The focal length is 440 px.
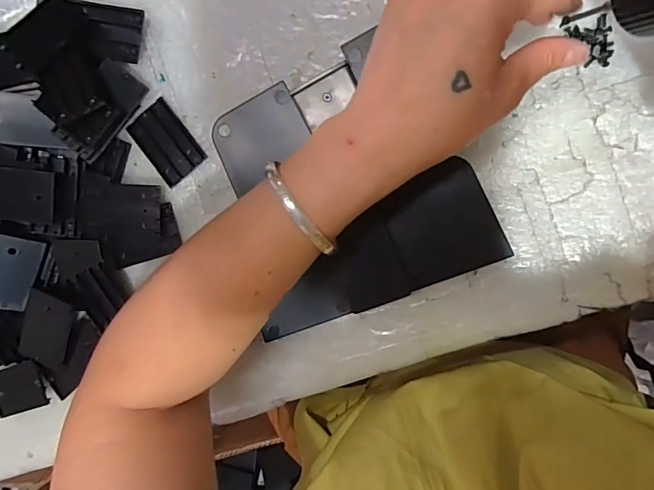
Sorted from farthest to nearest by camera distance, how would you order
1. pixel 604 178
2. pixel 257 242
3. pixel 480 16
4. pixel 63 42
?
pixel 63 42 > pixel 604 178 > pixel 257 242 > pixel 480 16

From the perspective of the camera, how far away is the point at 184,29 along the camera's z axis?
30.6 cm

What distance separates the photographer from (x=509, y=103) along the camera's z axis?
0.20 meters

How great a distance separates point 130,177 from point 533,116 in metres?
0.28

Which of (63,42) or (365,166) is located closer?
(365,166)

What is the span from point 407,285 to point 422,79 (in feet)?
0.43

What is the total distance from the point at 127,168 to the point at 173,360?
6.51 inches

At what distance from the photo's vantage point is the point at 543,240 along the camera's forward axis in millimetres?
278

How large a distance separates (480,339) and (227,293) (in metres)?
0.17

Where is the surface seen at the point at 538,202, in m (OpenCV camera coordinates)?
(0.134, -0.027, 0.276)

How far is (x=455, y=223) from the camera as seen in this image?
0.27 metres

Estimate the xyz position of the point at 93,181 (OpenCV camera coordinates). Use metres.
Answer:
(-0.163, -0.045, 0.316)

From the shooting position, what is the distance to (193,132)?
1.023 ft

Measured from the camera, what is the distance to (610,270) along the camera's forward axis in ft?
0.89

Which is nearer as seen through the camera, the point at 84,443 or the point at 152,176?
the point at 84,443

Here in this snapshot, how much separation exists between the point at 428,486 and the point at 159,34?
32.7cm

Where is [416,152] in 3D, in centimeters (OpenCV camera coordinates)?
(4.0, -4.1, 19.3)

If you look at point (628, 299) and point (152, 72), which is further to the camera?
point (152, 72)

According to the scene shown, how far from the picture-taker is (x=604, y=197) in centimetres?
26.6

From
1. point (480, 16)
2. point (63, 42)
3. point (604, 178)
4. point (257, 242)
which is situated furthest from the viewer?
point (63, 42)

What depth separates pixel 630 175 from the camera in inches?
10.38

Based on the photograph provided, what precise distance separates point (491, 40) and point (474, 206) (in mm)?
110

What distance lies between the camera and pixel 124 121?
0.31 meters
